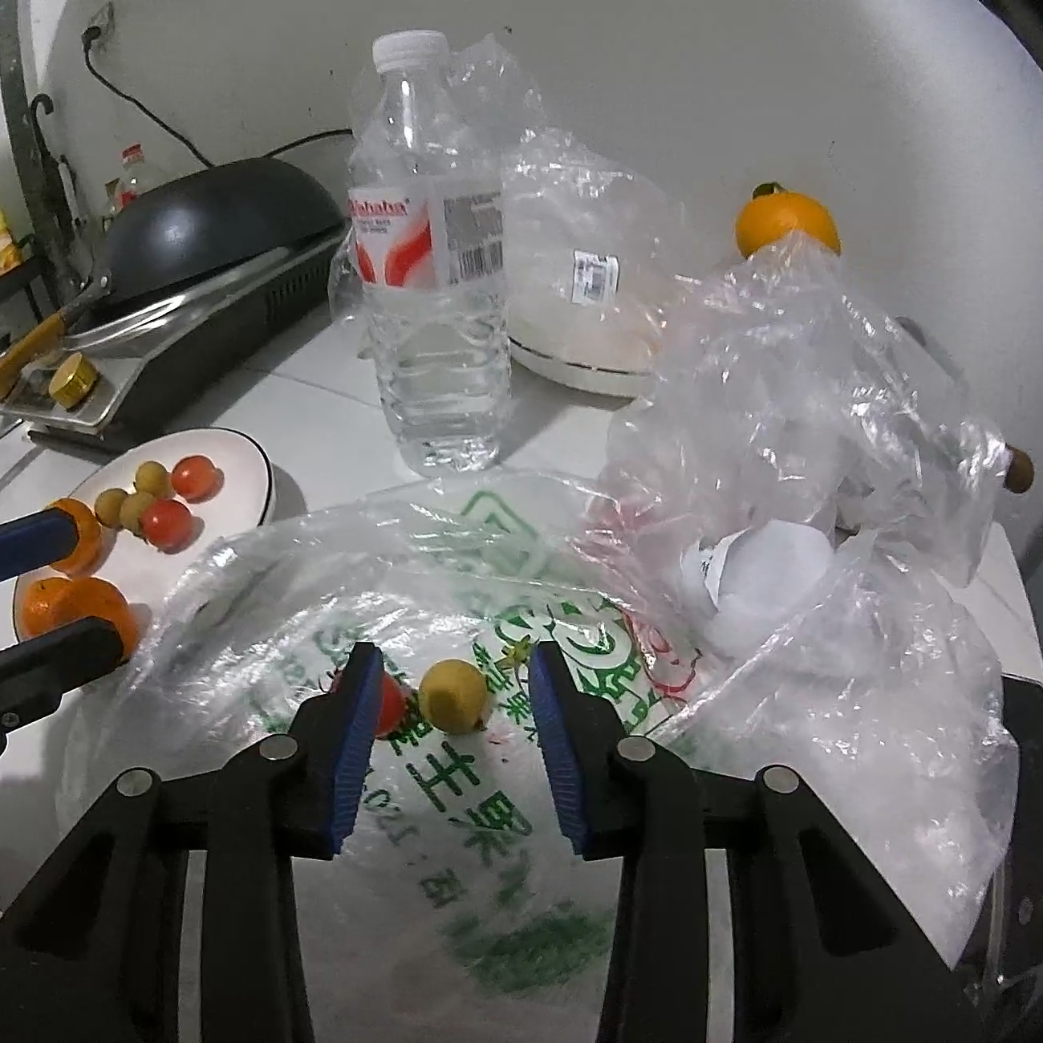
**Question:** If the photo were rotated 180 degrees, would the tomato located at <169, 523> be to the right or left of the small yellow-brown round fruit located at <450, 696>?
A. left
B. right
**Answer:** B

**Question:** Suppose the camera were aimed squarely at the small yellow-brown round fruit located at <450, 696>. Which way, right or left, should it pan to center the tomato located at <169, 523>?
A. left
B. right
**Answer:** A

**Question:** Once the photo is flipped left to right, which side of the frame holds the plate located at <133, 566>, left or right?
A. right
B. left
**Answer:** A

